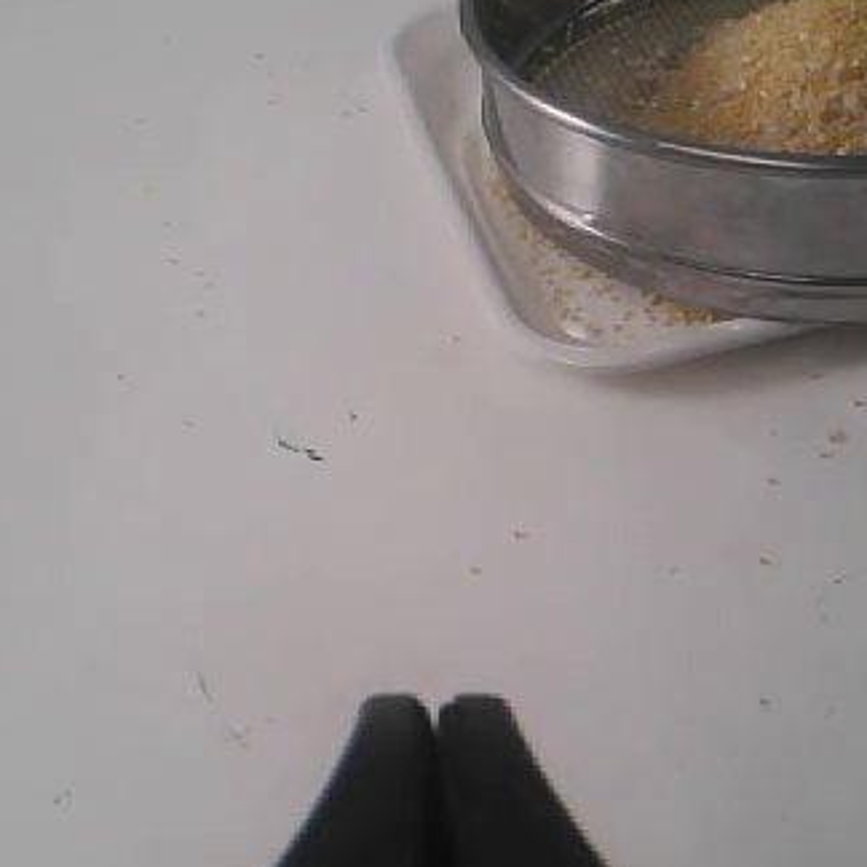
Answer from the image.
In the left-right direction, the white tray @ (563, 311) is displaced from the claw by 3.8 centimeters right.
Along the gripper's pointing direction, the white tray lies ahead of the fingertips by 24.0 centimeters.
